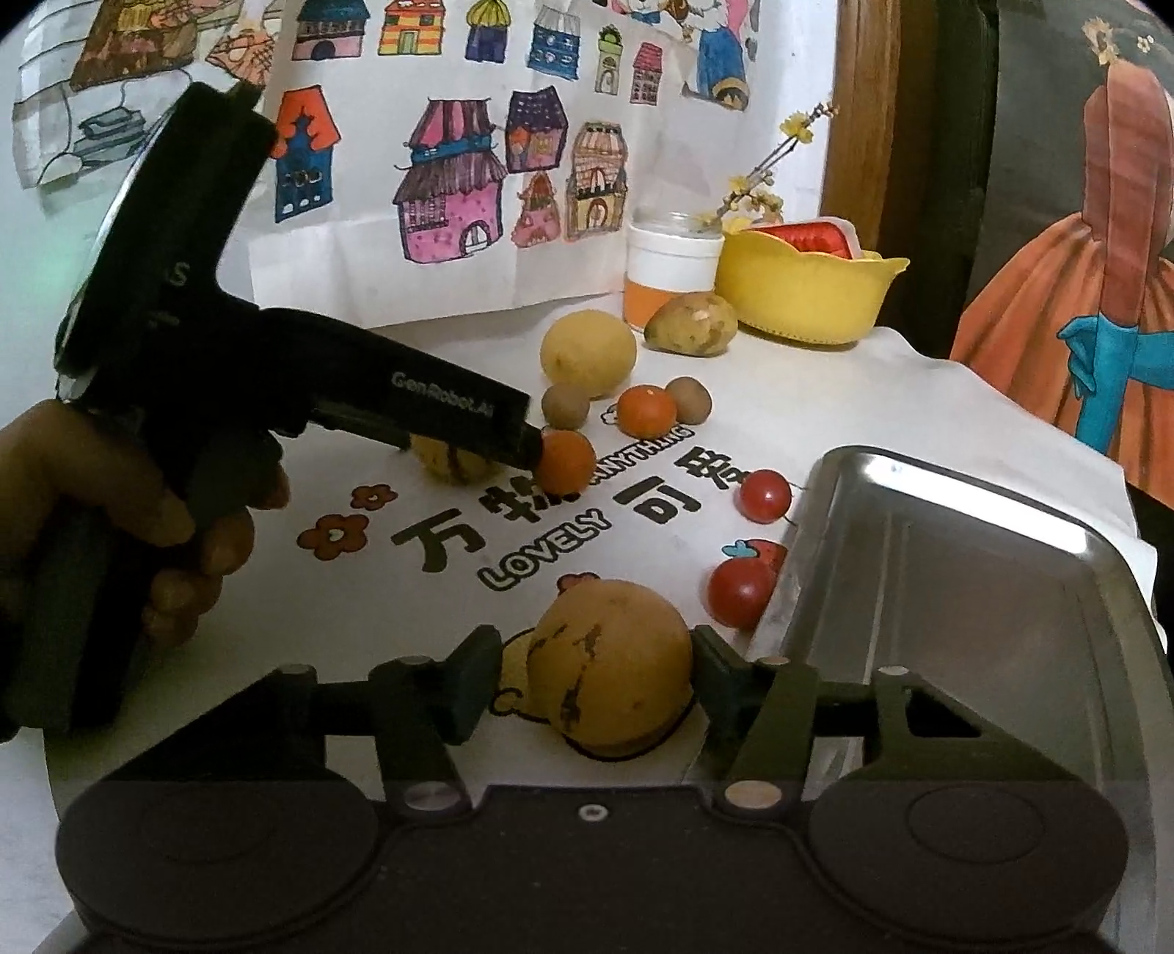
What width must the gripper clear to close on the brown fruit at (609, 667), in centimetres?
4.1cm

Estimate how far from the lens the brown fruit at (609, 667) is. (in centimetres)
11.9cm

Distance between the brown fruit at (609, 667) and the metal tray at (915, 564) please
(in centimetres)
17.6cm

